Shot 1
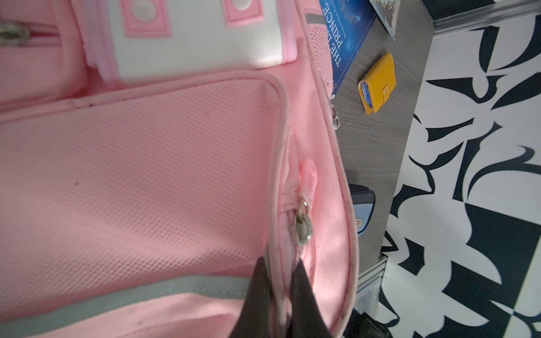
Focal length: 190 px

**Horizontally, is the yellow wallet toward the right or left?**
right

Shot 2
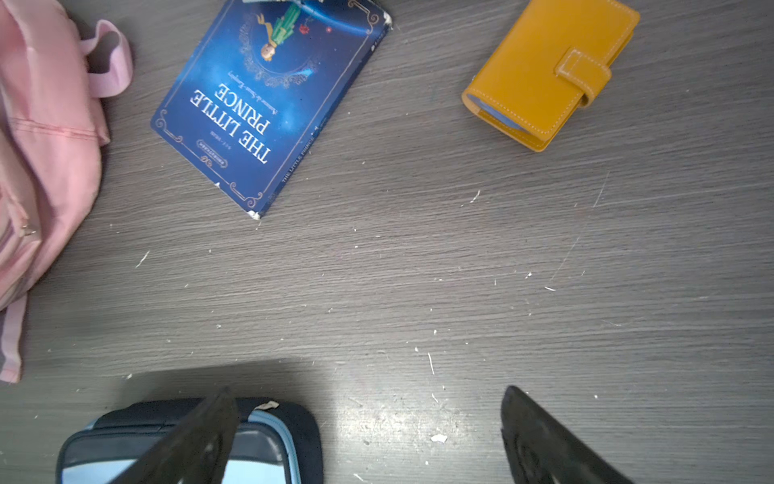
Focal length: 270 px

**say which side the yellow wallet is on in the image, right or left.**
right

